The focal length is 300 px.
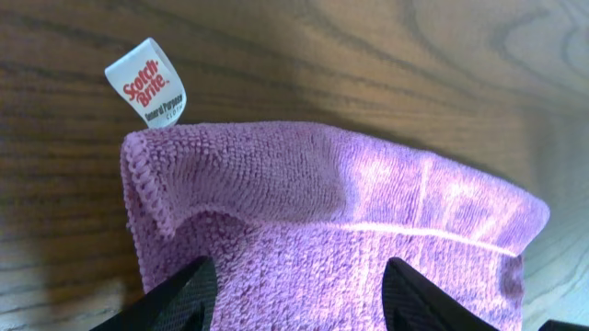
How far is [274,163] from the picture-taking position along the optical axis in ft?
0.32

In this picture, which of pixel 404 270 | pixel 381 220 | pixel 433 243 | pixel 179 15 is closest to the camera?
pixel 404 270

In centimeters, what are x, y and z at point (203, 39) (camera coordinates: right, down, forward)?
(-3.4, -4.7, 11.0)

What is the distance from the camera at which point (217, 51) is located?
0.11 m

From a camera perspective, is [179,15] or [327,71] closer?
[179,15]

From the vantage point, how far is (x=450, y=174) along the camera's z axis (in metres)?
0.17

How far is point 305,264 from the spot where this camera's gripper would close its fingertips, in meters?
0.04

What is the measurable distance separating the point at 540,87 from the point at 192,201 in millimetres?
330

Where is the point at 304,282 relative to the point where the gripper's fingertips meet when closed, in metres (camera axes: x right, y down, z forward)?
(0.004, 0.018, 0.038)

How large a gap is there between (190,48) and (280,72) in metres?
0.04

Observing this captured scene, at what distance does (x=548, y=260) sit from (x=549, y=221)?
40 millimetres

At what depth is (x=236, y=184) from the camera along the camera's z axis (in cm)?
9.2

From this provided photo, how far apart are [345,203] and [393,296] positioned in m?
0.05

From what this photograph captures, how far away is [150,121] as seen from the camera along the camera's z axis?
0.10m

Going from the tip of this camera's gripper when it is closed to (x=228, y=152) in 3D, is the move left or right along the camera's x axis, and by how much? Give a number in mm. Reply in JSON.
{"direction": "left", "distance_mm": 19}

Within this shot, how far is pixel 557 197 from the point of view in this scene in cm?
30.8

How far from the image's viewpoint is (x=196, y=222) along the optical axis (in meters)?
0.11

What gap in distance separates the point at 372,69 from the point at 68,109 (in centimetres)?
13.2

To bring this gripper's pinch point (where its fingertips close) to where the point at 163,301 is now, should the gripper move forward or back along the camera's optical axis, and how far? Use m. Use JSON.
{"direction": "back", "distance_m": 0.031}

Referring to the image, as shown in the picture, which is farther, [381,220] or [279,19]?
[381,220]

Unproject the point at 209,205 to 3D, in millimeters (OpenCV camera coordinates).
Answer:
(-26, 12, 89)

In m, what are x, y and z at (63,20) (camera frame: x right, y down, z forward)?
(-0.069, -0.043, 0.087)

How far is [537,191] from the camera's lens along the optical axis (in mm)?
280

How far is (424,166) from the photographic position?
0.520 ft

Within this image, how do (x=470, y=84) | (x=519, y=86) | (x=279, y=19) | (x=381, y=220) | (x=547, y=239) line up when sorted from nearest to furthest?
1. (x=279, y=19)
2. (x=381, y=220)
3. (x=470, y=84)
4. (x=519, y=86)
5. (x=547, y=239)

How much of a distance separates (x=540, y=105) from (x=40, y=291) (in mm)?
370

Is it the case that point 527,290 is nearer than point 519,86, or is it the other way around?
point 519,86
